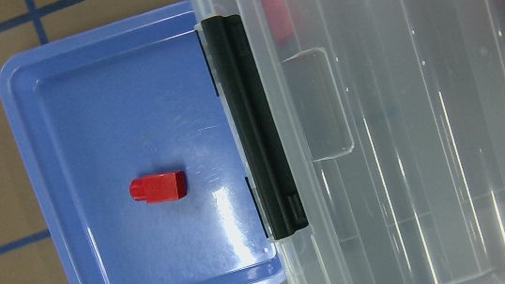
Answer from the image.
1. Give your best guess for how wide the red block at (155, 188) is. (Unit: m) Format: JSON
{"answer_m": 0.031}
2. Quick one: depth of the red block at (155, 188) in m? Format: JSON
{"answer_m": 0.489}
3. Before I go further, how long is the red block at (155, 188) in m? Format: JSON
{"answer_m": 0.062}
